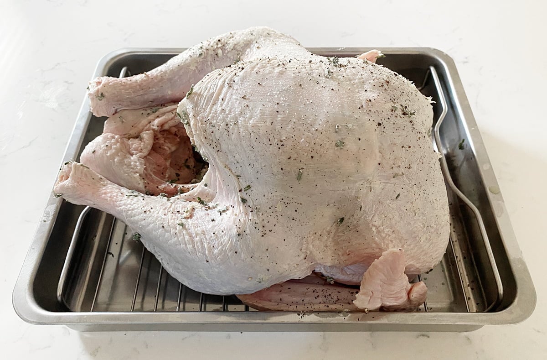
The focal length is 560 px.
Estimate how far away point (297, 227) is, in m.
0.426
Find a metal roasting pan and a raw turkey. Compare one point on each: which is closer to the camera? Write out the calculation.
Metal roasting pan: pixel (147, 296), depth ≈ 50.4 cm
Raw turkey: pixel (270, 169), depth ≈ 40.7 cm
Depths: 40.7 < 50.4
Answer: raw turkey
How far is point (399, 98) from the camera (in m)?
0.429
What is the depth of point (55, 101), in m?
0.659
